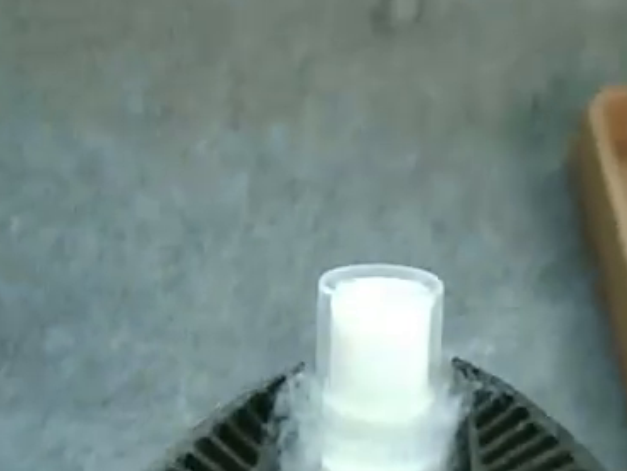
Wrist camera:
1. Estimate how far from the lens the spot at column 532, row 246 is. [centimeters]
32.0 centimeters
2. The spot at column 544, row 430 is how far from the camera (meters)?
0.108 meters
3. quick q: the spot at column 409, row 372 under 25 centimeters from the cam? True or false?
True
